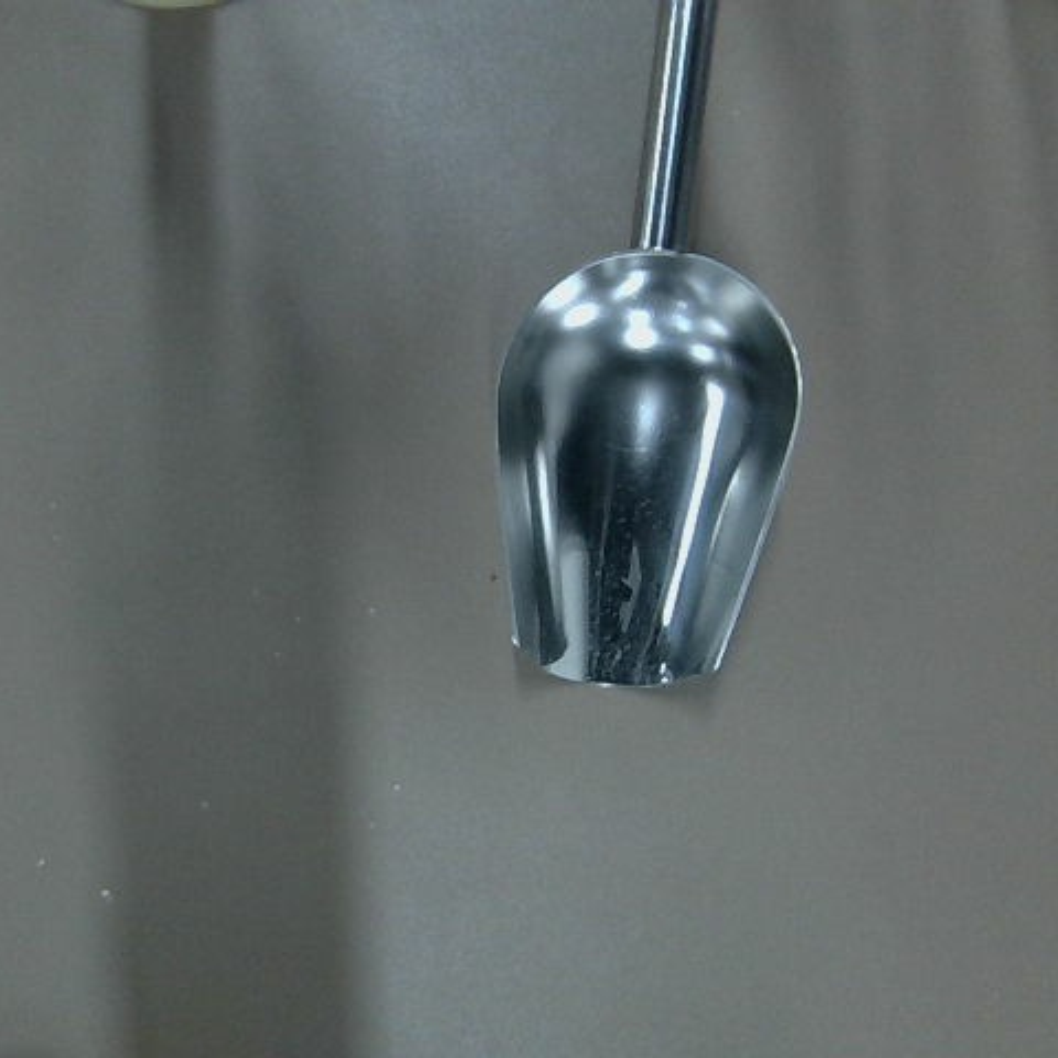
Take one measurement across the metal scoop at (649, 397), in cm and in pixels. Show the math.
Real size ≈ 18.4 cm
Edge pixels: (649, 120), (649, 684)
Size in the image = 684 - 120 = 564 px
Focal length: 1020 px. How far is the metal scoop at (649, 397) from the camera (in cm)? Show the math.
Distance = focal length * real size / size in the image = 1020 * 18.4 / 564 = 33.3 cm
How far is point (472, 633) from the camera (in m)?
0.364
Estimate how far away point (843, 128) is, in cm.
36.1
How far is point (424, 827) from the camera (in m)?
0.362
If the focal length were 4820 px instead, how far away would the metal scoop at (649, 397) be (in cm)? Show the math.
Distance = focal length * real size / size in the image = 4820 * 18.4 / 564 = 157.2 cm
